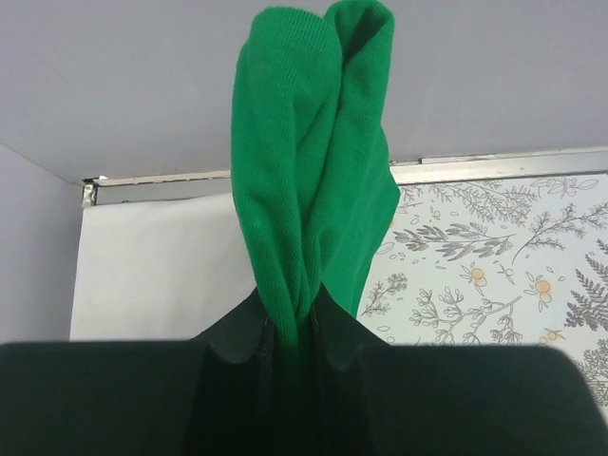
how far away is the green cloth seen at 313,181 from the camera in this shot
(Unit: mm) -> approximately 108 mm
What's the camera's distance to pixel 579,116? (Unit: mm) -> approximately 322 mm
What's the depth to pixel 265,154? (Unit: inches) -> approximately 3.7 in
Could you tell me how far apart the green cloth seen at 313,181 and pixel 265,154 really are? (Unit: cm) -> approximately 1.9 cm
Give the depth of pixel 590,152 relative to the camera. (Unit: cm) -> approximately 37.1 cm
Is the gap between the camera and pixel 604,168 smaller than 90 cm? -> yes
